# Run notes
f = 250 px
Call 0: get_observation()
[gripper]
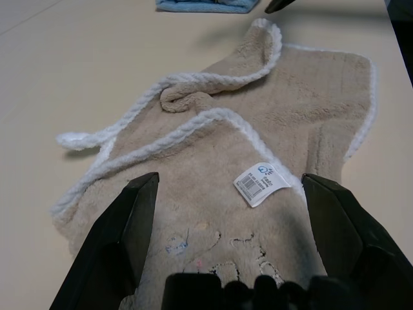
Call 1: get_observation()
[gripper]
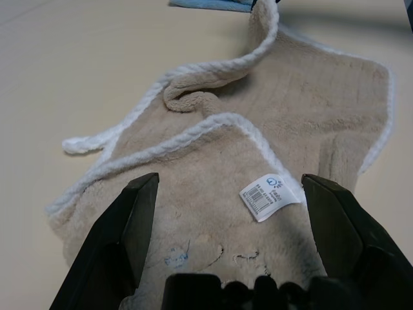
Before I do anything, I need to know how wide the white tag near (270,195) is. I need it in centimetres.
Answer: 2.8
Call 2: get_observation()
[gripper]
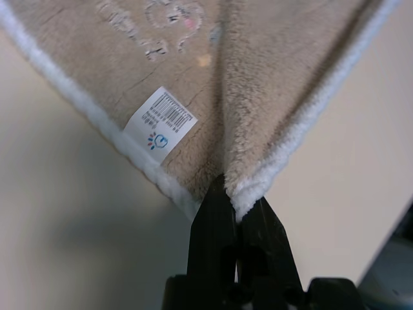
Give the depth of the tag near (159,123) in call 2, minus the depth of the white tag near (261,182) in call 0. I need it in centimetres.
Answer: -5.1
